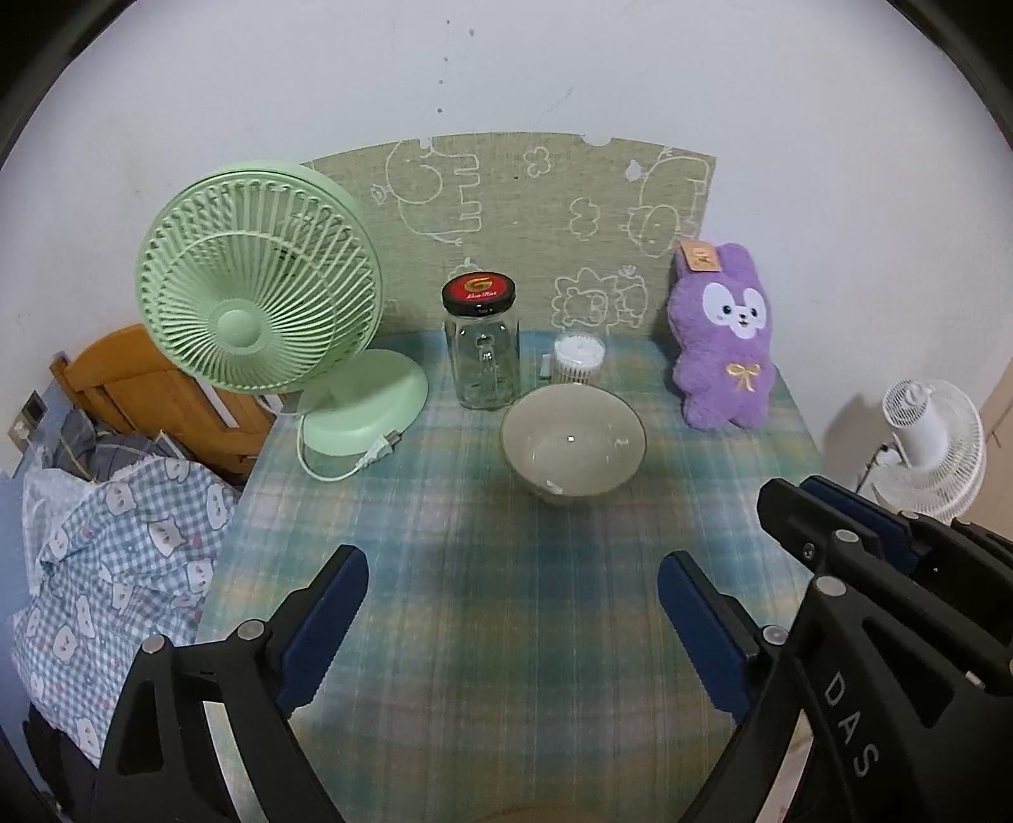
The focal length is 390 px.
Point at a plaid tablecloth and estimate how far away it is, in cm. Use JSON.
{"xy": [482, 570], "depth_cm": 32.5}
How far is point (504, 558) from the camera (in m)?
0.331
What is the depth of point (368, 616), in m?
0.296
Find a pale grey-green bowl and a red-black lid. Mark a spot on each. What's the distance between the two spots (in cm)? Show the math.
Pale grey-green bowl: pixel (573, 447), depth ≈ 36.8 cm
Red-black lid: pixel (479, 292), depth ≈ 34.8 cm
Gap across the image ≈ 17.1 cm
Depth gap = 36.8 − 34.8 = 2.0 cm
Distance = √(gap across the image² + depth gap²) = √(17.1² + 2.0²) = 17.2 cm
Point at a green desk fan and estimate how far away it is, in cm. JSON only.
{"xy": [260, 285], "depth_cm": 20.5}
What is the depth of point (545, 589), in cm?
31.2
